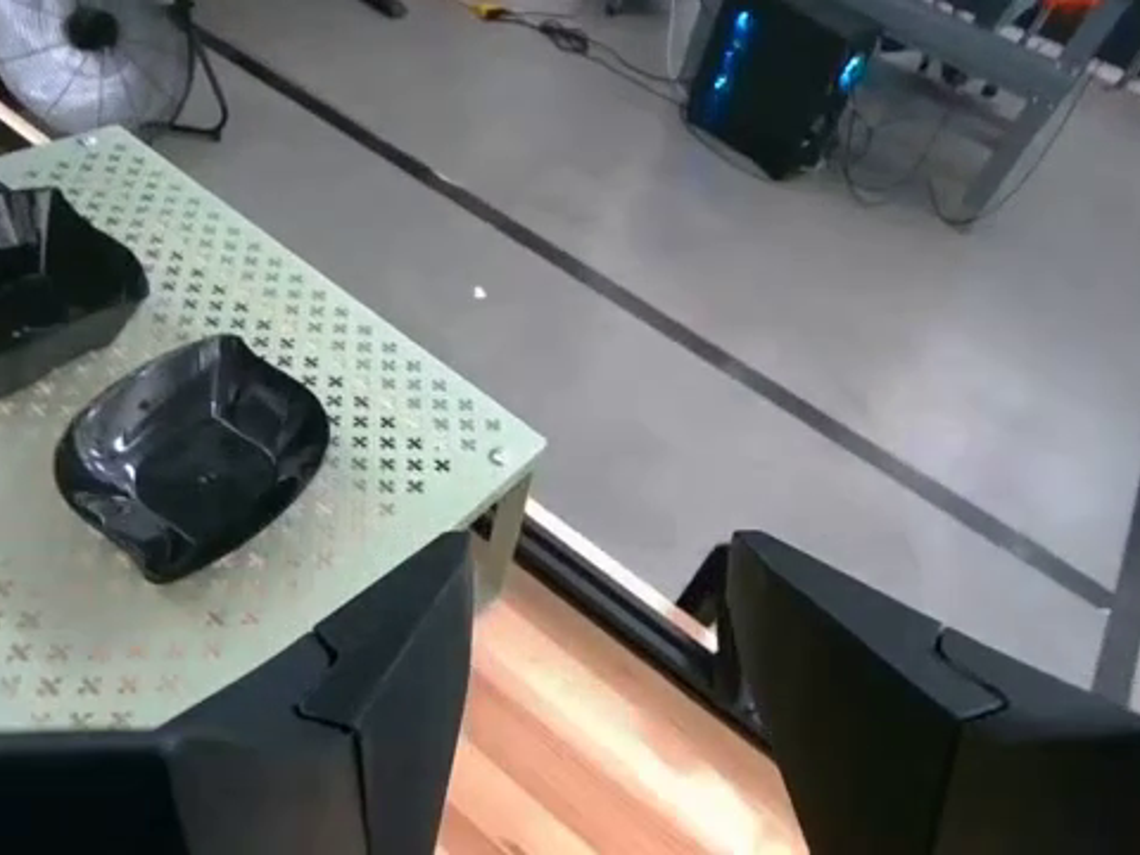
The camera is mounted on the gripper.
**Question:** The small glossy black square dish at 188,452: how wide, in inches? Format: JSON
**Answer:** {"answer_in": 3.5}

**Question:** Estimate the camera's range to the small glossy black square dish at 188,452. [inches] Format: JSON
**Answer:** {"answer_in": 11.4}

